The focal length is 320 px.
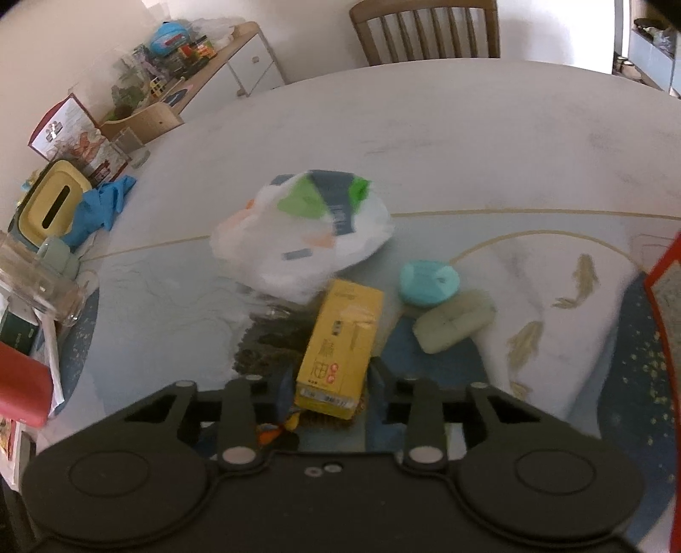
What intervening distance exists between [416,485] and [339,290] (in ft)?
0.394

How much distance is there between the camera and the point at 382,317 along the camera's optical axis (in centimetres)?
20.7

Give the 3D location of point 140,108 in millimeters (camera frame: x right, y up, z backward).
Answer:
(-529, 496, -638)

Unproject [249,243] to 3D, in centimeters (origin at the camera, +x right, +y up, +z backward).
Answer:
(-4.6, 2.5, -16.5)

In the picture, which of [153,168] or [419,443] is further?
[153,168]

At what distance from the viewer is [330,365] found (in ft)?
0.454

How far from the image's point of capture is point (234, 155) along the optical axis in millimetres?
372

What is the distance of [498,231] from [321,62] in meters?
1.078

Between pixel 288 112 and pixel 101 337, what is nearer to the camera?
pixel 101 337

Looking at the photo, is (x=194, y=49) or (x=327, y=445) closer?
(x=327, y=445)

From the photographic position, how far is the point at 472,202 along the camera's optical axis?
8.86 inches

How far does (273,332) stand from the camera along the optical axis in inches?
7.93

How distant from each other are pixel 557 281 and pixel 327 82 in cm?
40.6

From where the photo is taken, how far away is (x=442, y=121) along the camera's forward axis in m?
0.281

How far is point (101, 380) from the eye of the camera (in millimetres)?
272

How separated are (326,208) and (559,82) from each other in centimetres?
37.5

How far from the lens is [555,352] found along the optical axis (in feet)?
0.516

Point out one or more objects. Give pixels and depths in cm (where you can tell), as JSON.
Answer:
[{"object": "white plastic bag", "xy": [306, 238], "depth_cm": 17.1}, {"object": "glass jar", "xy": [38, 289]}, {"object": "pale green case", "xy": [453, 326], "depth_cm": 17.5}, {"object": "tissue box", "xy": [53, 204]}, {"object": "teal case", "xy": [427, 283], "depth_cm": 18.5}]
